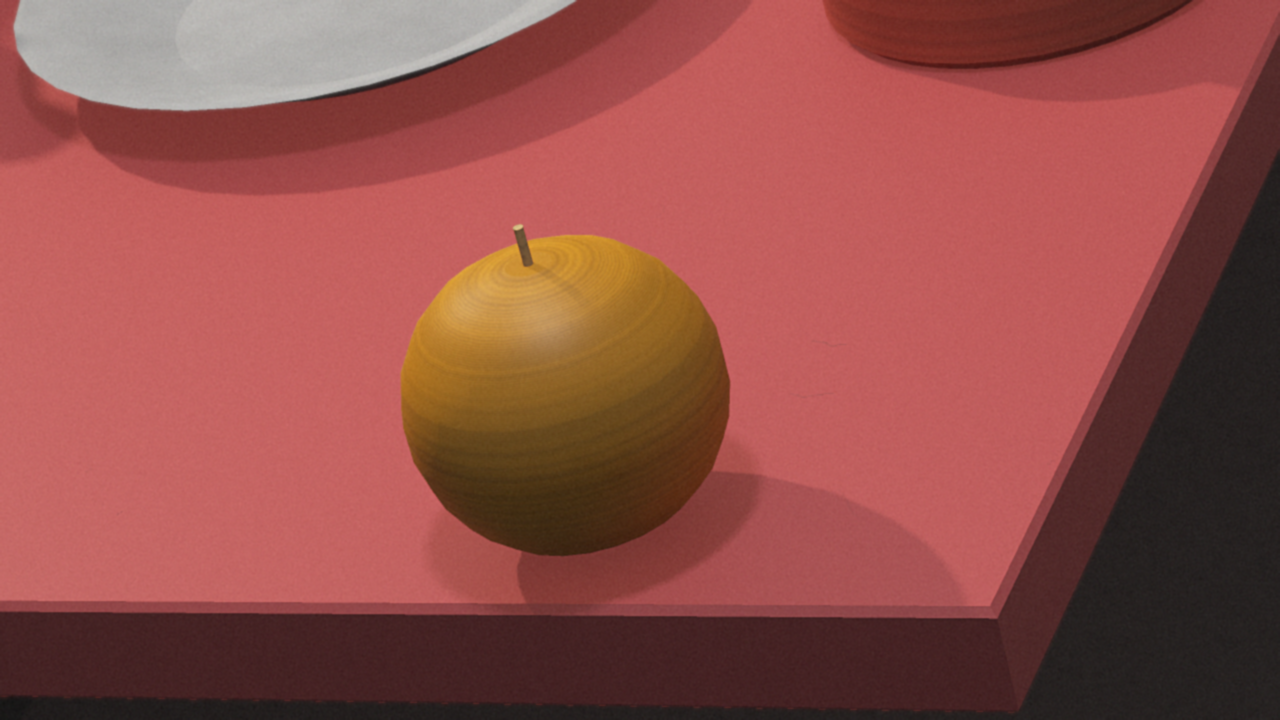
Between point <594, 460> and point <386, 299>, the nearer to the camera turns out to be point <594, 460>.
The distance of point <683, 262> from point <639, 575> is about 0.15 m.
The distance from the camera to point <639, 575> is 1.08 m.
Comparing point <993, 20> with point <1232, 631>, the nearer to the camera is point <993, 20>.
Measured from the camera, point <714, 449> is 1.07 m away.
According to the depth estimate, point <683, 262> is 1.21 m from the camera.
